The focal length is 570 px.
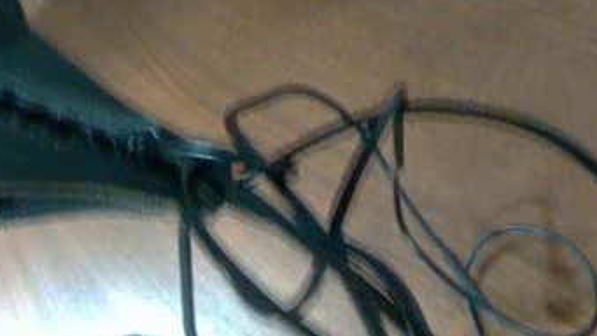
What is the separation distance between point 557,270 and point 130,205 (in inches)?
9.62

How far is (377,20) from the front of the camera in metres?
0.44

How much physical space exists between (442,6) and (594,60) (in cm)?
11.8

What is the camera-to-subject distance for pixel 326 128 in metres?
0.43

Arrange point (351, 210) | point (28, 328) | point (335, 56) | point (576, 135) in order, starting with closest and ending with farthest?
point (576, 135), point (351, 210), point (335, 56), point (28, 328)

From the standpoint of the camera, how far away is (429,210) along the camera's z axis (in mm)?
355

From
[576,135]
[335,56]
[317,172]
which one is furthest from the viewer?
[335,56]

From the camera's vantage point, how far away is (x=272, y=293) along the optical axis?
40.0 cm

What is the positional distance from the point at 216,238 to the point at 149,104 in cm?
18.7

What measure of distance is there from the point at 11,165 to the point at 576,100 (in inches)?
12.10

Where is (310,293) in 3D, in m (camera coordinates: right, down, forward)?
(0.008, 0.081, 0.370)

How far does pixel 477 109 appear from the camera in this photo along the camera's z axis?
0.36 meters

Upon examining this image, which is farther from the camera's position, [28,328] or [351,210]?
[28,328]

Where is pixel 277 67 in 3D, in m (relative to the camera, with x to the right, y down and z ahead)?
(-0.018, -0.086, 0.482)

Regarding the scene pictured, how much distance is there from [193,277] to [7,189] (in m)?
0.33

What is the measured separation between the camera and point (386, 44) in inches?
16.74

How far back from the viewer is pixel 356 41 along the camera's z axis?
443mm

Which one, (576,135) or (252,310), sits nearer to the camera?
(576,135)

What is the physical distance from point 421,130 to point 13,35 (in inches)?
11.53

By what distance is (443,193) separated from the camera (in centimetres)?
35.4

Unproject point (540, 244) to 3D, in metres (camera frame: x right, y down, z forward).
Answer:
(0.133, 0.042, 0.312)

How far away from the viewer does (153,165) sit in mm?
138

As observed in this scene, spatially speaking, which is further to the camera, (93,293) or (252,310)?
(93,293)
